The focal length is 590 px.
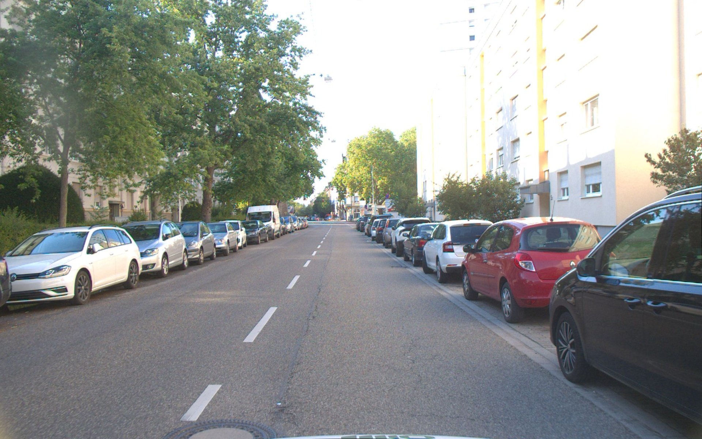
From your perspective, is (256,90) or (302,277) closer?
(302,277)

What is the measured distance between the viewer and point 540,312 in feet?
27.5

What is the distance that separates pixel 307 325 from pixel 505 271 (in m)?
3.14

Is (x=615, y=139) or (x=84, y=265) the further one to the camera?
(x=615, y=139)

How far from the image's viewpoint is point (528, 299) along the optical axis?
27.8 ft

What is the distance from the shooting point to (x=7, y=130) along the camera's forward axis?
19733mm

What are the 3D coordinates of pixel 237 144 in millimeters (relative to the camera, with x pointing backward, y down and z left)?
(-47012, -5402, 9535)

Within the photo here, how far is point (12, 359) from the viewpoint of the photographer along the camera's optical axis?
685 centimetres

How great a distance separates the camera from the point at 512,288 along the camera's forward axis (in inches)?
349

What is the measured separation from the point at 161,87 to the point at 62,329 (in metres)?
13.9

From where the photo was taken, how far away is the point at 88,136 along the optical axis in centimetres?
2078

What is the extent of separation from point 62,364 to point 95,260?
5619mm

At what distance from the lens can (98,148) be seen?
21449 millimetres

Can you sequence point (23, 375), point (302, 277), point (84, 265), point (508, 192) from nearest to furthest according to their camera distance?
point (23, 375) < point (84, 265) < point (302, 277) < point (508, 192)

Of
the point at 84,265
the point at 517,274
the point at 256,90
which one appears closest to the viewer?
the point at 517,274

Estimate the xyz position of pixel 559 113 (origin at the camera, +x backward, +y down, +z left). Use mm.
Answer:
(-30112, -4950, -10373)

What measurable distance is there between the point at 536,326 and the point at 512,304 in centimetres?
49

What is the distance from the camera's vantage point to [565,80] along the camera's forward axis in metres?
28.7

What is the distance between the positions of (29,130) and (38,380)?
17.6 meters

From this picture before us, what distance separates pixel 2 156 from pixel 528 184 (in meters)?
28.3

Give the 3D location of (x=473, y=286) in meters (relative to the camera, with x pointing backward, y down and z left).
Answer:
(-11.30, 1.29, -2.23)

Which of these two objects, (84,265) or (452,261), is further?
(452,261)

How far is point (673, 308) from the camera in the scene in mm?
3959
